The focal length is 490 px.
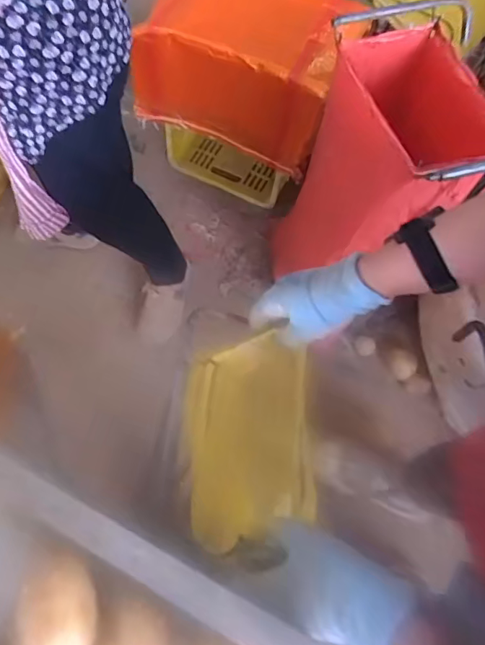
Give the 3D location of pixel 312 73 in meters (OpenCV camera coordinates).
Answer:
(0.143, -0.514, 0.958)

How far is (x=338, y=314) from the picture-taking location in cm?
50.6

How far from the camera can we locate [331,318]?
0.510 m

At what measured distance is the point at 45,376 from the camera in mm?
1231

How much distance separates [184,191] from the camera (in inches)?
55.04

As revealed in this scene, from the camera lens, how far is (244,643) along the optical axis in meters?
0.411

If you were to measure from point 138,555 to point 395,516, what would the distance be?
0.831 meters

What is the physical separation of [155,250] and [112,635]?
775 millimetres

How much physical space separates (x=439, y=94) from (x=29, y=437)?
1.060 meters

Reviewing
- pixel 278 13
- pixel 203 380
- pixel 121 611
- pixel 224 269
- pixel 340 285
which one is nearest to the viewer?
pixel 121 611

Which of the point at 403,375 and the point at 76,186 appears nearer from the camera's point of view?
the point at 76,186

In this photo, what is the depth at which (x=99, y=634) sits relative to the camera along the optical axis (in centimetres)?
40.5

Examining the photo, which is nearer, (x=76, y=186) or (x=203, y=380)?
(x=203, y=380)

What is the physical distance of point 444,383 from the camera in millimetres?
1218

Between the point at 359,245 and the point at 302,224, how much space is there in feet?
0.842

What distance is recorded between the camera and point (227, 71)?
1000 millimetres

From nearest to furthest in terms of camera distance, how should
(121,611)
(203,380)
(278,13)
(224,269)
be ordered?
(121,611) → (203,380) → (278,13) → (224,269)

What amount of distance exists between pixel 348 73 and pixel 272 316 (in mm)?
473

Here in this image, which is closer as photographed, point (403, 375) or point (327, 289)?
point (327, 289)

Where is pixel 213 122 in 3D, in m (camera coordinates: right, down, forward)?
(-0.071, -0.496, 1.141)

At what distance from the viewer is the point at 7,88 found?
0.578 meters

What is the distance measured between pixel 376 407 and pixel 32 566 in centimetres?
95.4

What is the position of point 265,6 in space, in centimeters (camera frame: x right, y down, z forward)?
(5.4, -66.4, 93.5)
